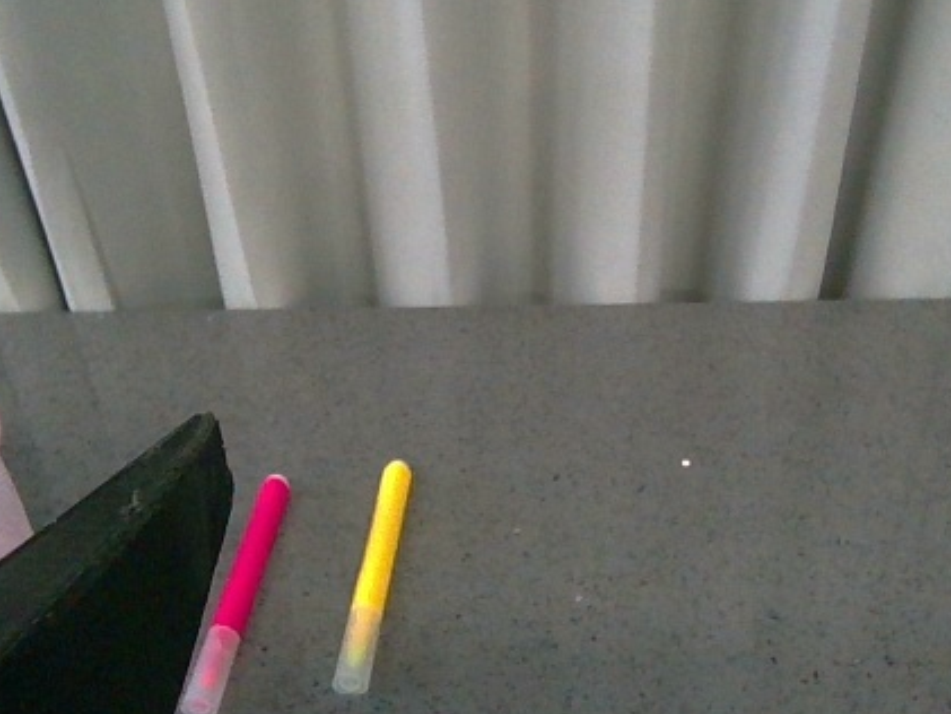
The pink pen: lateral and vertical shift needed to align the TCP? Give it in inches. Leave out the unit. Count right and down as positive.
[-5.4, 11.4]
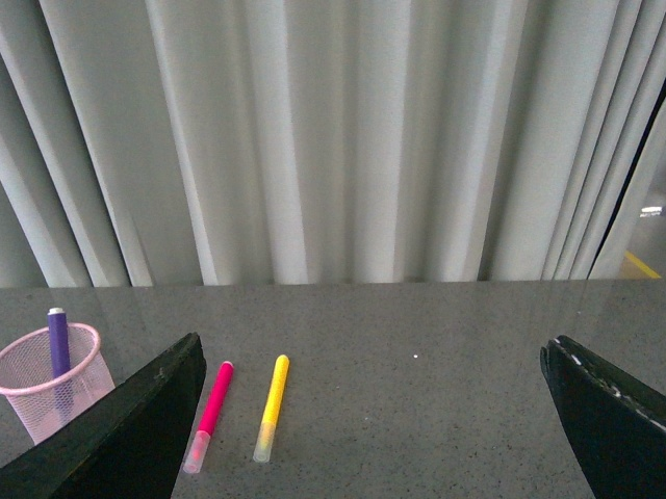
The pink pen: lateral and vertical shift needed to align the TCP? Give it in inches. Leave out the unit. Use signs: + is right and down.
[-5.3, 11.3]
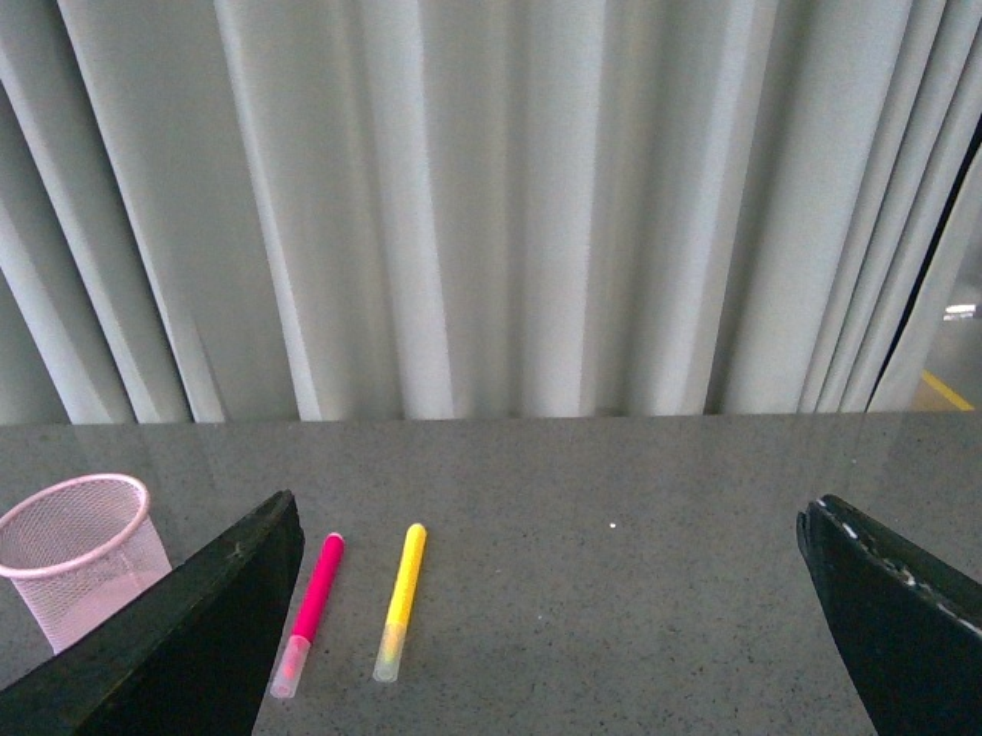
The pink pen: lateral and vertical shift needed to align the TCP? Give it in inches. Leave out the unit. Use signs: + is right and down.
[-5.3, 11.3]
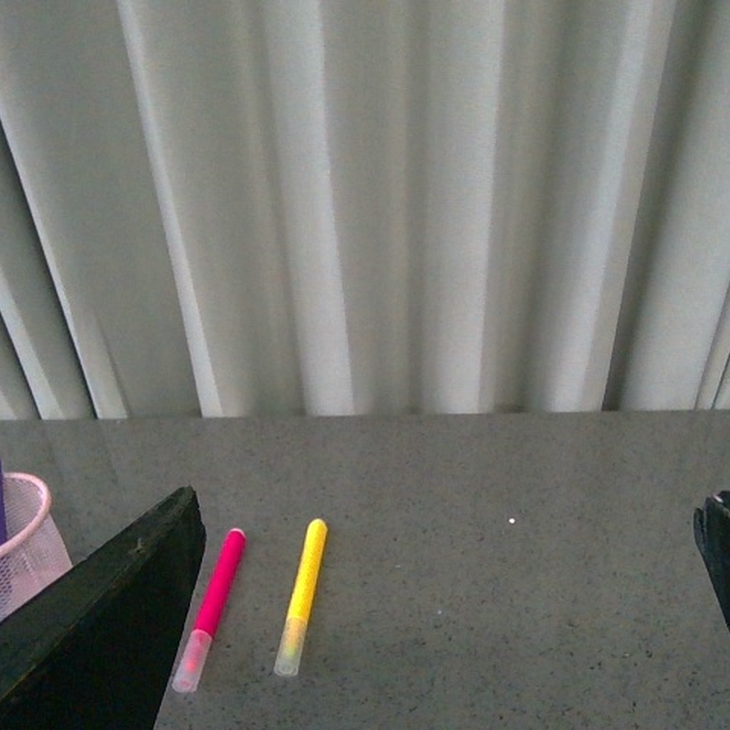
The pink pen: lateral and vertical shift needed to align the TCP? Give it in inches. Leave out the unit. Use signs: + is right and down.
[-5.3, 11.3]
